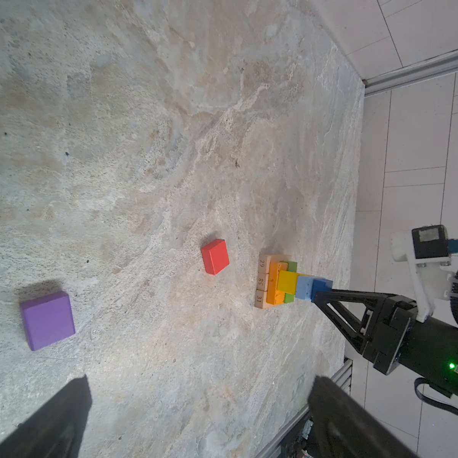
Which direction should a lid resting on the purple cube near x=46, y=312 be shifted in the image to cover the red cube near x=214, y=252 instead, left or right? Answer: right
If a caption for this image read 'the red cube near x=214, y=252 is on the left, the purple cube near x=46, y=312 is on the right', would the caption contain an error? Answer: yes
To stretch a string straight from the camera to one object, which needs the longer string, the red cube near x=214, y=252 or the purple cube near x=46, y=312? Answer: the red cube
